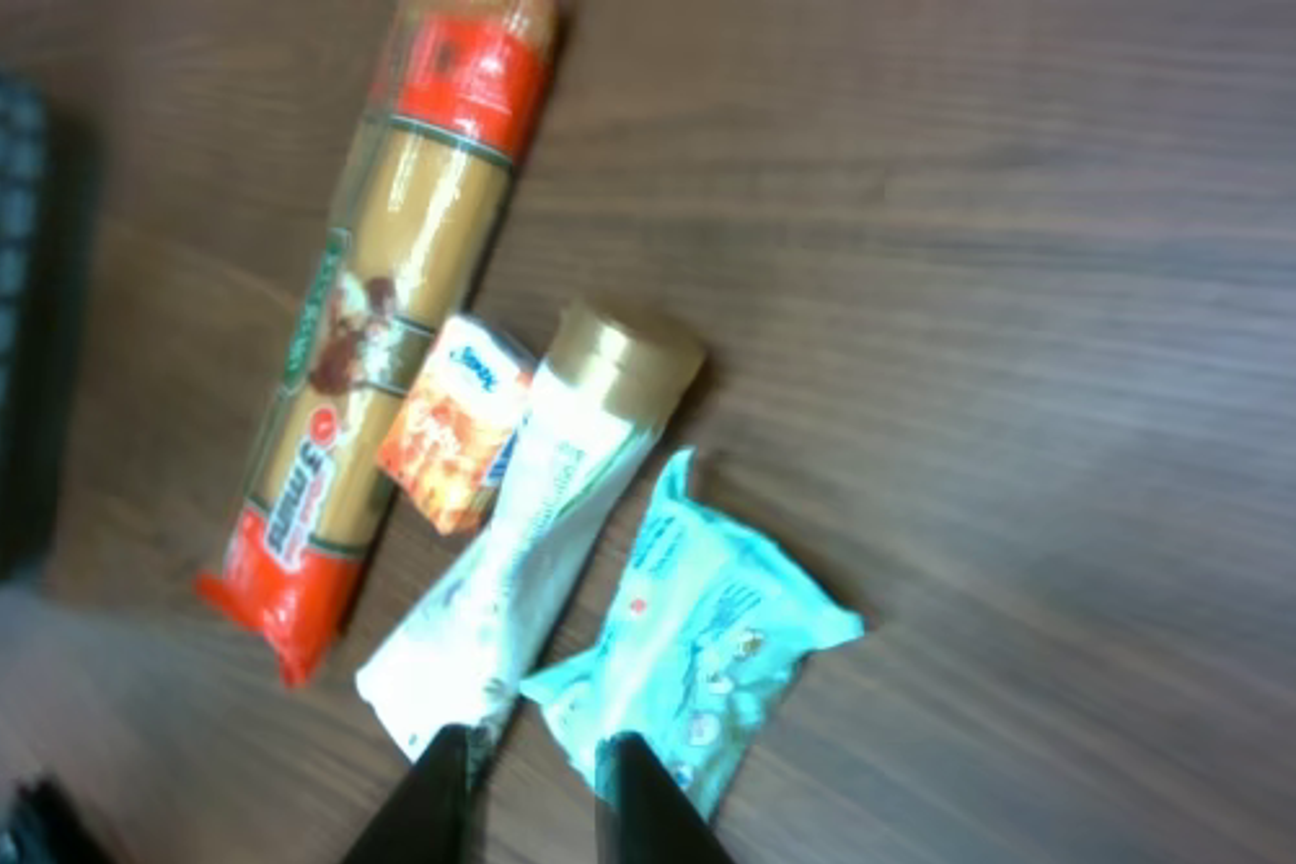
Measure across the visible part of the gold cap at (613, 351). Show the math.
True span ~ 4.6 cm
Edge pixels: (560, 325), (684, 387)
Span in the image = sqrt((684 - 560)**2 + (387 - 325)**2) = 139 px
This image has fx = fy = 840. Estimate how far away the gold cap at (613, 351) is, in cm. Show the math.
Distance from the camera = focal length * true span / span in the image = 840 * 4.6 / 139 = 27.8 cm
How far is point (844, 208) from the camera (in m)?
0.28
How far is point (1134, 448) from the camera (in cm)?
22.9
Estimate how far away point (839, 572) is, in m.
0.27
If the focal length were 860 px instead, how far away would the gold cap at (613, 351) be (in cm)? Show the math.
Distance from the camera = focal length * true span / span in the image = 860 * 4.6 / 139 = 28.5 cm
